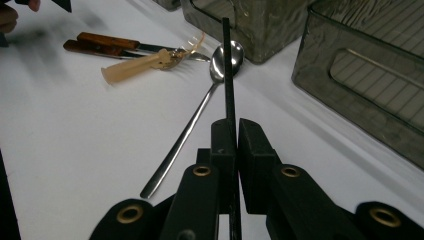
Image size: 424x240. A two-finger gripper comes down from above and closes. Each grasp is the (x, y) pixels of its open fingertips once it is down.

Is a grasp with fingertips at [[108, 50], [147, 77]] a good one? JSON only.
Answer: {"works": false, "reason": "finger_hits_object"}

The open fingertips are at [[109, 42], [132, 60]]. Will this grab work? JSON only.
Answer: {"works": false, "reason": "too_narrow"}

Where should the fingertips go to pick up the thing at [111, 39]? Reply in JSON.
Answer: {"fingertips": [[104, 66], [134, 36]]}

